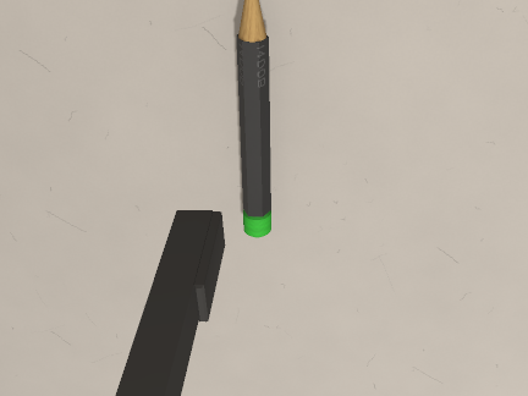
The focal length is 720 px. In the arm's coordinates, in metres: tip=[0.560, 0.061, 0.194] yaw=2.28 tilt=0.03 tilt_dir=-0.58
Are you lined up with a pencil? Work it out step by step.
Pencil: pixel (254, 115)
Spot straight below the gripper: (386, 29)
Offset right in the image ≈ -0.043 m
Offset up in the image ≈ -0.029 m
Image right, in the arm's axes = (cos(yaw), sin(yaw)) = (cos(2.28), sin(2.28)) = (-0.651, 0.759)
Image up, in the arm's axes = (-sin(yaw), cos(yaw)) = (-0.759, -0.651)
Move = offset right * image right + offset up * image up = -0.043 * (-0.651, 0.759) + (-0.029) * (-0.759, -0.651) = (0.050, -0.014) m
Target = tip + move = (0.560, 0.061) + (0.050, -0.014) = (0.610, 0.047) m
Length of the move = sqrt(0.050^2 + (-0.014)^2) = 0.052 m
Lined up (within 0.02 m)? 0.052 >= 0.02, so no
